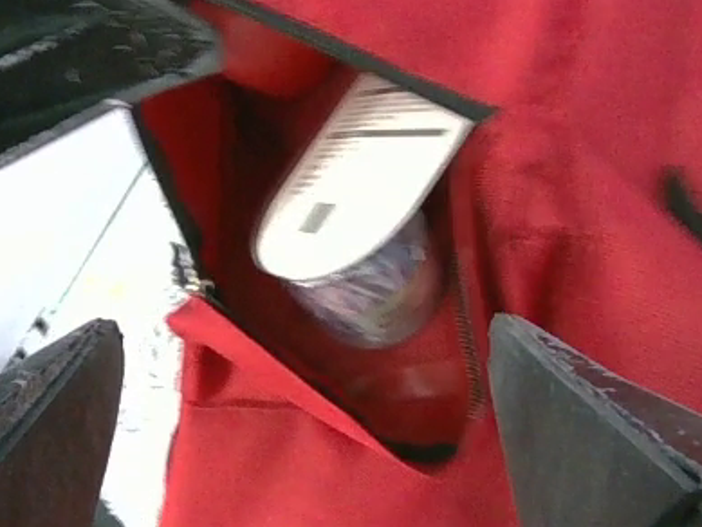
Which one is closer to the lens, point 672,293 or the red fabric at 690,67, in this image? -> point 672,293
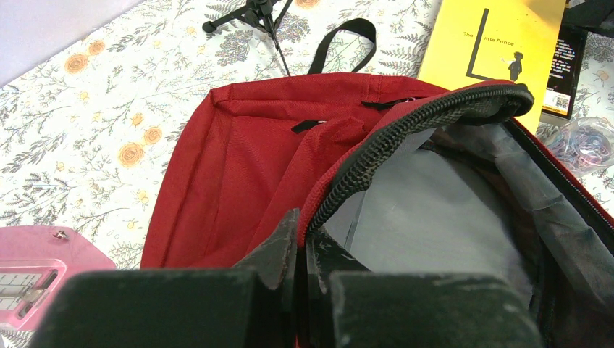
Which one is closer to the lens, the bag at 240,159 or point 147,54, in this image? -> the bag at 240,159
